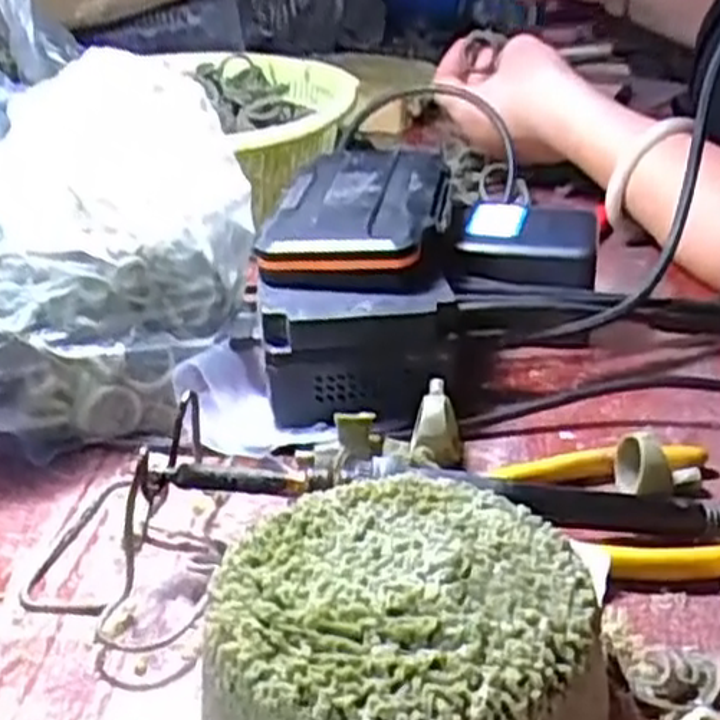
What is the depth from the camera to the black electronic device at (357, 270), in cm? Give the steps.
Opposite edges: (355, 149), (355, 412)
Actual span parallel to the image plane ≈ 11.9 cm
Apparent span = 412 - 149 = 263 px
Focal length ≈ 970 px
Distance from the camera = focal length × actual span / apparent span = 970 × 11.9 / 263 = 43.9 cm
